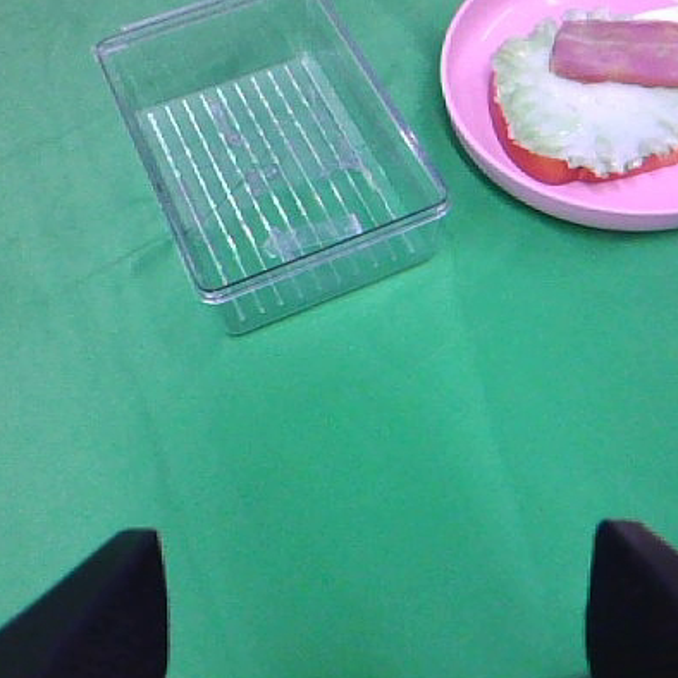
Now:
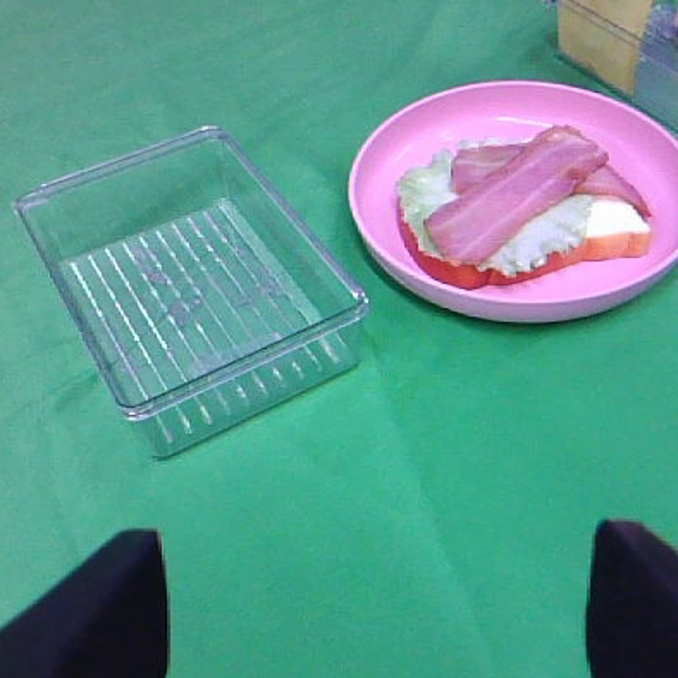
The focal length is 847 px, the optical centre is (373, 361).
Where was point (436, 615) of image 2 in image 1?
[485, 519]
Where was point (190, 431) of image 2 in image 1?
[263, 312]
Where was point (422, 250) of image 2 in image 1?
[512, 138]
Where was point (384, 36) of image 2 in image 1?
out of view
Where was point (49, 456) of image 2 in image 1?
[125, 320]
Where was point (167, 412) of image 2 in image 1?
[244, 297]
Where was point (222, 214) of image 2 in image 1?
[304, 70]
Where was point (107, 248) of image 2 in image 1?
[185, 100]
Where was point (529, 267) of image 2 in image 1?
[622, 168]
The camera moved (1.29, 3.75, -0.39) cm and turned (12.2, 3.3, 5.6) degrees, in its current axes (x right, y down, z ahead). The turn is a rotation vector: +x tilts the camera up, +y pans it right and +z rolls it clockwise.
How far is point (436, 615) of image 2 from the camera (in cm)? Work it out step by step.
Match in image 1: (485, 519)
Lens distortion: small
Corrected for the turn = (485, 519) rotated by (-12.2, -3.3, -5.6) degrees = (466, 704)
Disparity in y = 704 - 615 = 89 px
Pixels from centre = 704 - 361 = 343 px
Depth = (focal length * move down - pixels from centre * move ahead) / disparity = (847 * 3.75 - 343 * (-0.39)) / 89 = (3176.25 - (-133.77)) / 89 = 3310.02 / 89 = 37.2 cm
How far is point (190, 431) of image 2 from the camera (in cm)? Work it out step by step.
Match in image 1: (263, 312)
Lens distortion: small
Corrected for the turn = (263, 312) rotated by (-12.2, -3.3, -5.6) degrees = (216, 507)
Disparity in y = 507 - 431 = 76 px
Pixels from centre = 507 - 361 = 146 px
Depth = (focal length * move down - pixels from centre * move ahead) / disparity = (847 * 3.75 - 146 * (-0.39)) / 76 = (3176.25 - (-56.94)) / 76 = 3233.19 / 76 = 42.5 cm
